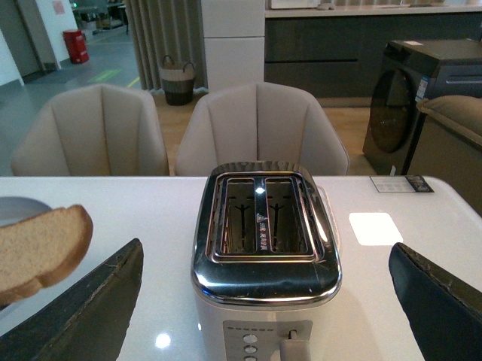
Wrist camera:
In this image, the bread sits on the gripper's left.
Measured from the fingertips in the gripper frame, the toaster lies 1 cm to the right, 14 cm down and 11 cm forward.
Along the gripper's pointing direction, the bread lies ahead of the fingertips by 11 cm.
